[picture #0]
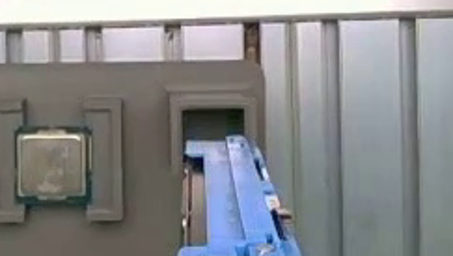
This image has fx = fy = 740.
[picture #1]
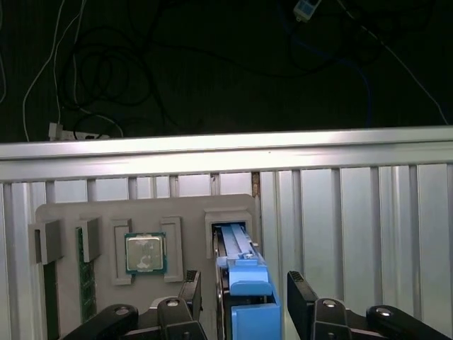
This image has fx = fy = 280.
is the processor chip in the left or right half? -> Left.
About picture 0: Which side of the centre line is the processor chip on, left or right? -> Left.
